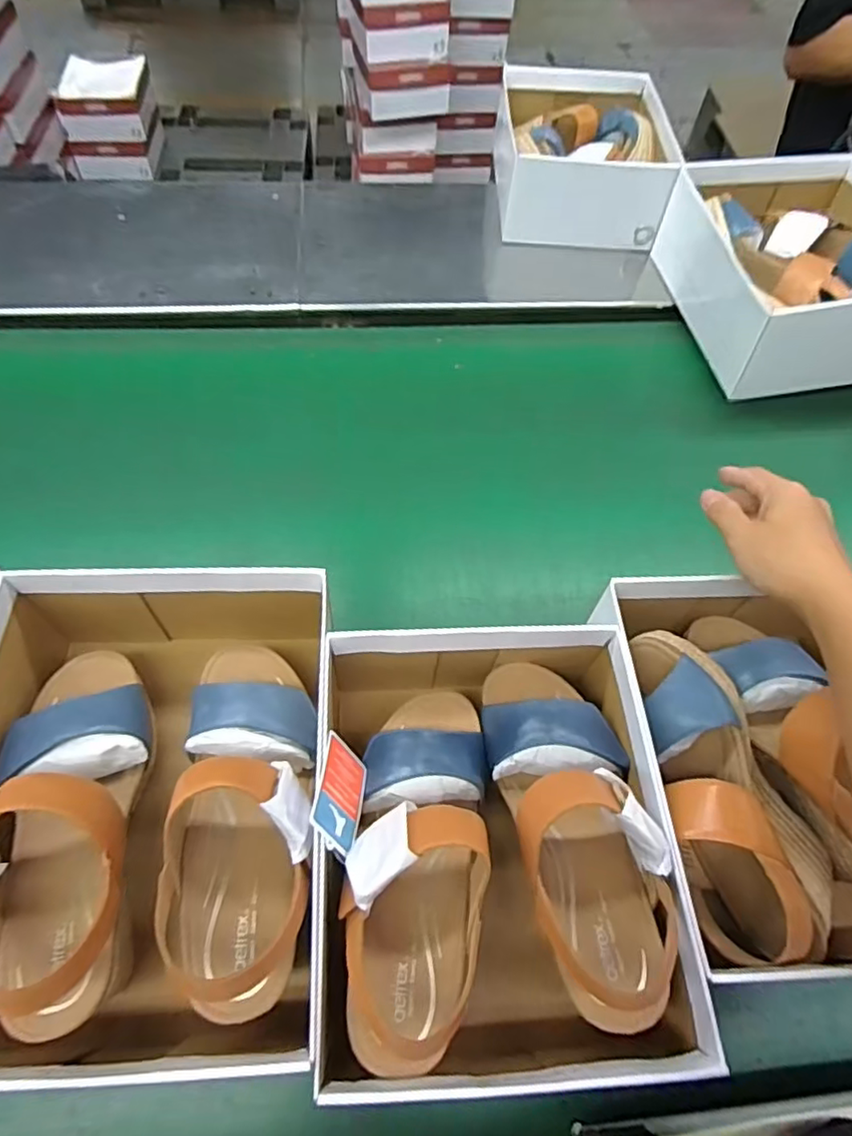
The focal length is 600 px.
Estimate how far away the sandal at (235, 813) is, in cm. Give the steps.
Edge pixels: (261, 646), (220, 1026)
True size ≈ 24.4 cm
Size in pixels = sqrt((261 - 220)^2 + (1026 - 646)^2) = 382 px
Distance = focal length * true size / size in pixels = 600 * 24.4 / 382 = 38.3 cm
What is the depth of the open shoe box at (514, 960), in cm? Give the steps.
Edge pixels: (518, 626), (518, 1096)
True size ≈ 32.0 cm
Size in pixels = 1096 - 626 = 470 px
Distance = focal length * true size / size in pixels = 600 * 32.0 / 470 = 40.9 cm
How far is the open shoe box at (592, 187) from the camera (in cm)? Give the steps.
Edge pixels: (492, 159), (683, 159)
True size ≈ 26.7 cm
Size in pixels = 683 - 492 = 191 px
Distance = focal length * true size / size in pixels = 600 * 26.7 / 191 = 83.9 cm
